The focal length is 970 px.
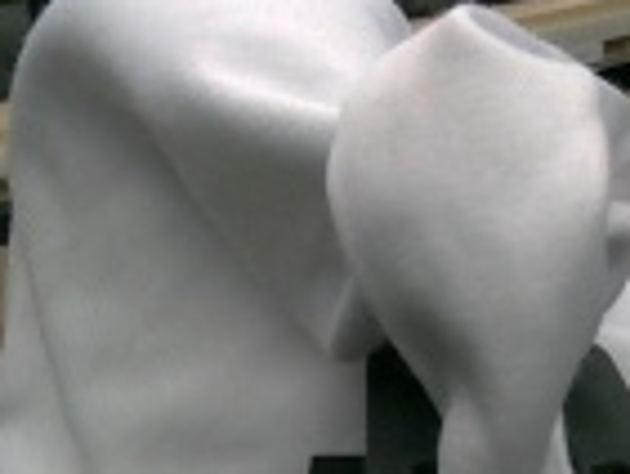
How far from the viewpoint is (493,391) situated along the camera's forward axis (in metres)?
0.077

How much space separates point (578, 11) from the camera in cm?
163.8

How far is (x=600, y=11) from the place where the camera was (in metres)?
1.634

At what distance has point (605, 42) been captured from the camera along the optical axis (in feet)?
5.443

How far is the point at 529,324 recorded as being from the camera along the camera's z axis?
0.249ft

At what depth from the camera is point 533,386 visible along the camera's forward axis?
76mm
